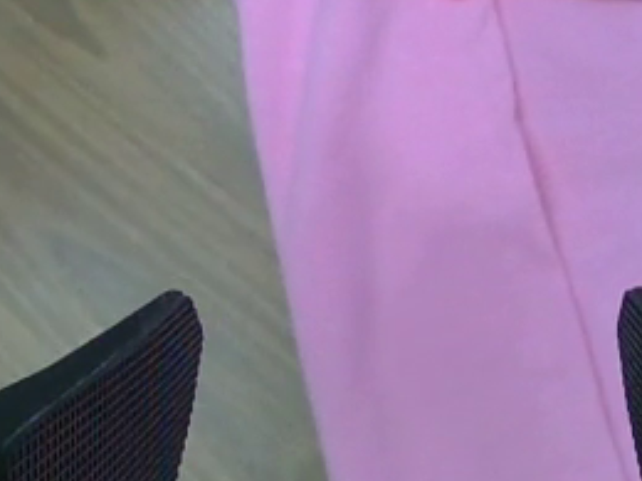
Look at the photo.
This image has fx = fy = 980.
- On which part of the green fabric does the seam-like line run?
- The fabric is pink, not green.
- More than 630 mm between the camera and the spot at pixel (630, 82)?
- Nope.
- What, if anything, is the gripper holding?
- The gripper does not appear to be holding anything.
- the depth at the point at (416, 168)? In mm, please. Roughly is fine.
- 335 mm.
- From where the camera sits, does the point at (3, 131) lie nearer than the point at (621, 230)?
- Nope.
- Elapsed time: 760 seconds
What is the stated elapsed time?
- 760 seconds
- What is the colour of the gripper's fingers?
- Black
